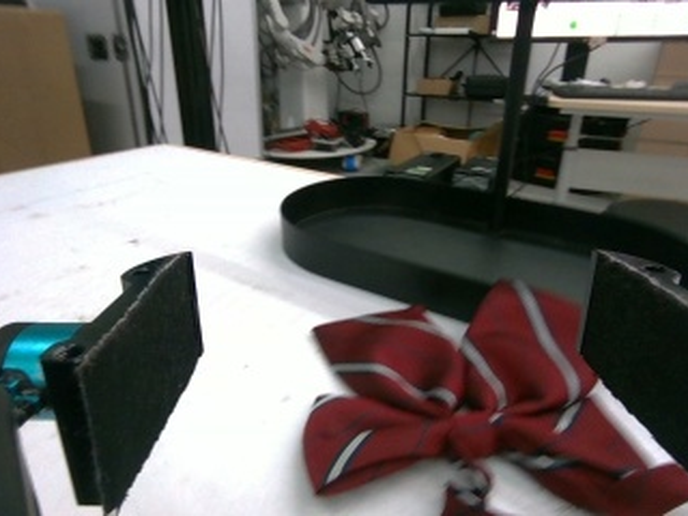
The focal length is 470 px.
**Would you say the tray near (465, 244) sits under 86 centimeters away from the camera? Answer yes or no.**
Yes

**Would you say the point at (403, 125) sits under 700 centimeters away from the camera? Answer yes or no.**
Yes

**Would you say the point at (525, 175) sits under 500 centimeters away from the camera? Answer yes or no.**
Yes

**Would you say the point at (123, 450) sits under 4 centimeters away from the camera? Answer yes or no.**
No

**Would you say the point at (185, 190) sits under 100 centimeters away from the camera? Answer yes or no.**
Yes

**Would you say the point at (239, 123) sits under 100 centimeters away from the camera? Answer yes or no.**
No

